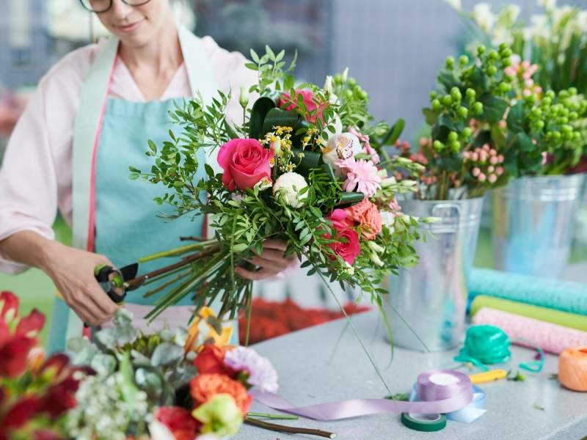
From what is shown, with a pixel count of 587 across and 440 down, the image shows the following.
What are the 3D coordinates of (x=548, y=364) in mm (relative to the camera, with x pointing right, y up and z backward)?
(522, -295, -1448)

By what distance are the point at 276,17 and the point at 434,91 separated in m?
5.36

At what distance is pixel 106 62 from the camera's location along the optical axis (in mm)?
1540

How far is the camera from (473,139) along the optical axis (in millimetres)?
1534

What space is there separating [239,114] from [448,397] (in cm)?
73

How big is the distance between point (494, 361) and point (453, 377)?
0.25 m

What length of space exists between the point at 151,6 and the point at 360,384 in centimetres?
84

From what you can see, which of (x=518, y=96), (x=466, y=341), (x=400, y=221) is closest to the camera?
(x=400, y=221)

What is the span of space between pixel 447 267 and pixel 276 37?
5.46 m

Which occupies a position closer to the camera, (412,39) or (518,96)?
(518,96)

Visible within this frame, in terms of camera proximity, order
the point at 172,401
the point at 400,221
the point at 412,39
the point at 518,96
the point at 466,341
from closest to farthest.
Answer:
1. the point at 172,401
2. the point at 400,221
3. the point at 466,341
4. the point at 518,96
5. the point at 412,39

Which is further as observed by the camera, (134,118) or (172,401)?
(134,118)

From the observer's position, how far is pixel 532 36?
2.10 m

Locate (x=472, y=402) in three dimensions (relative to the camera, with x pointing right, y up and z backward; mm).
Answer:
(303, -310, -1199)

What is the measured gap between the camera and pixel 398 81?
23.3 feet

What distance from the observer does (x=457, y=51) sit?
7.14 meters

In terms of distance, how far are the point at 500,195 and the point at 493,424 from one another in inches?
34.4

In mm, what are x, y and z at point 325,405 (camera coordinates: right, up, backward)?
(52, -303, -1155)

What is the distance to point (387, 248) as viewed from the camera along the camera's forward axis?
1.20 m

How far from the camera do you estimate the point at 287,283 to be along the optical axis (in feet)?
13.4

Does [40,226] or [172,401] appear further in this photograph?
[40,226]

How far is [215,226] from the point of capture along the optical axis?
1.07 m

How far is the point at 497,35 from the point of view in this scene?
2035 millimetres
